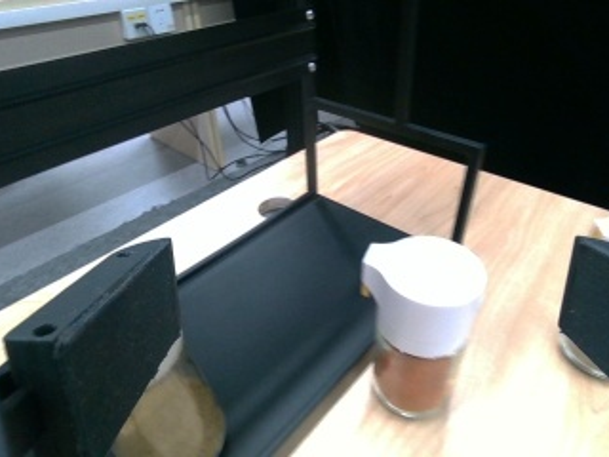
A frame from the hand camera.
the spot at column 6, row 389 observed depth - 6.1 cm
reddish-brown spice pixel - column 421, row 318
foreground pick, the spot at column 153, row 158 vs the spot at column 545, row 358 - the spot at column 545, row 358
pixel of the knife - no knife visible
